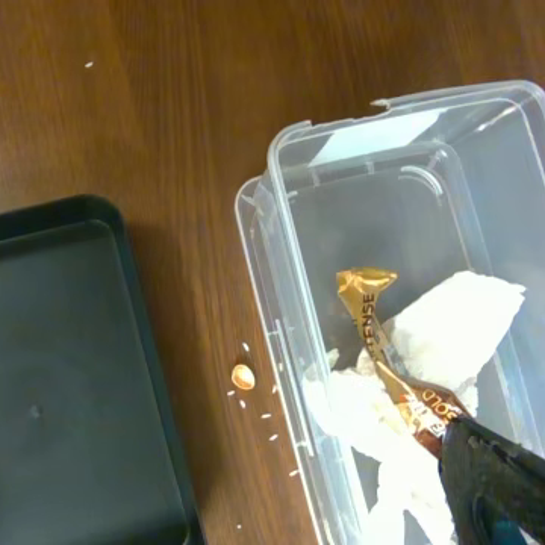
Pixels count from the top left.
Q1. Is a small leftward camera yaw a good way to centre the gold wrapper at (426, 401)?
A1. No.

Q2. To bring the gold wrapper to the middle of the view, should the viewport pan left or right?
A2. Right.

